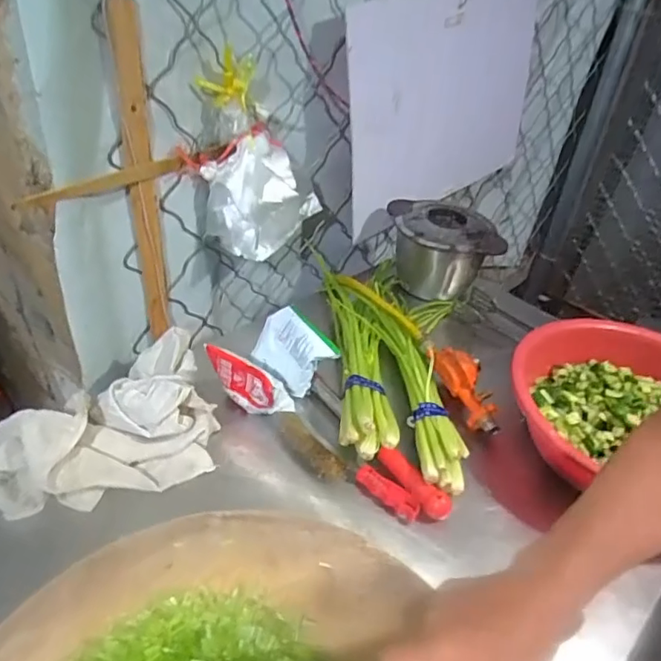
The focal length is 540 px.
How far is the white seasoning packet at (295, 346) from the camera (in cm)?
80.1
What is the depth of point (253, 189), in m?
0.900
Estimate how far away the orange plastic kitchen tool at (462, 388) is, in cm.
80.6
